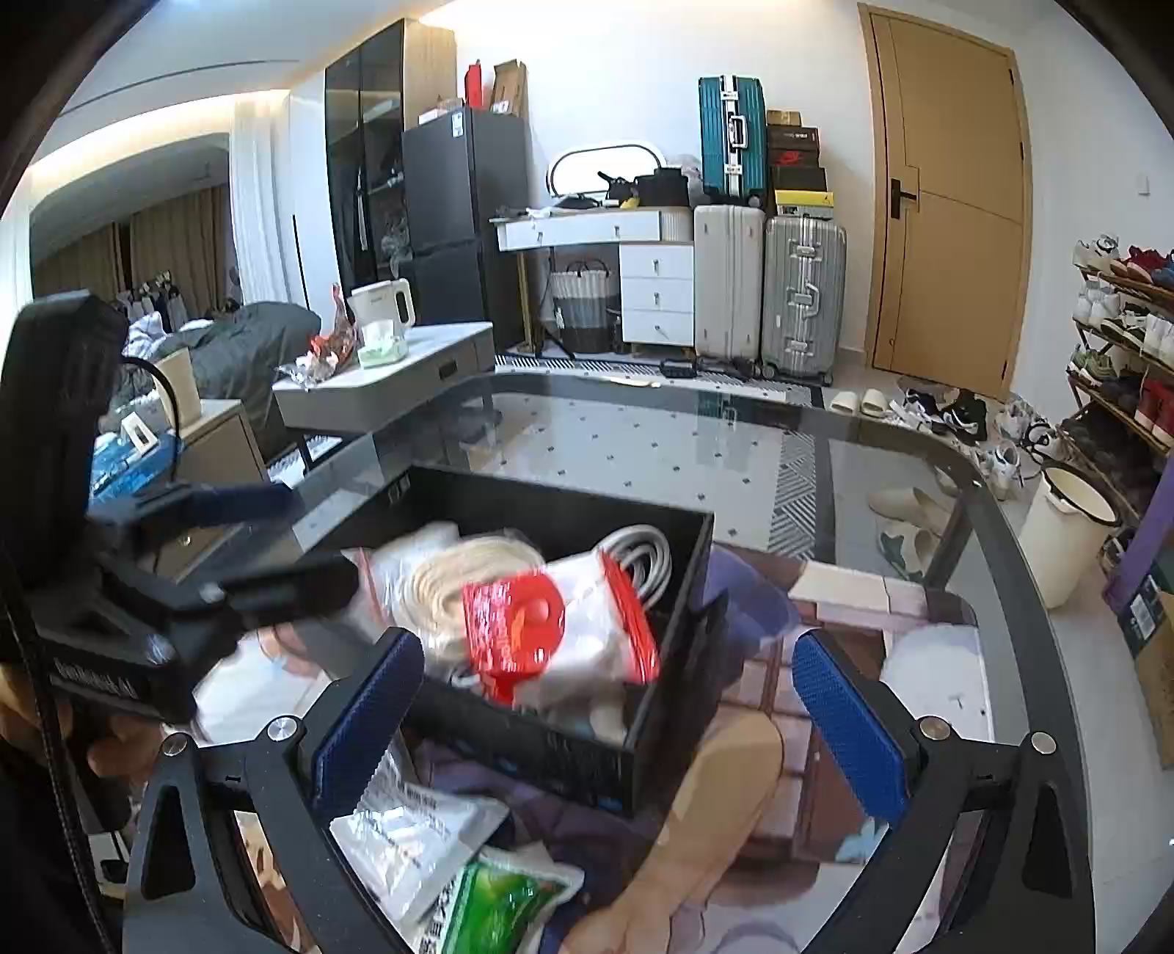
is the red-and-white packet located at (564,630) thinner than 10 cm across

yes

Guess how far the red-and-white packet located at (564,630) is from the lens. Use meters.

roughly 0.145 m

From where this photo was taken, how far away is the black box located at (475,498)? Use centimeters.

roughly 24.5 cm

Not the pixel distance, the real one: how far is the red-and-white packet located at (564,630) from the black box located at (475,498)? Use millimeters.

roughly 125 mm

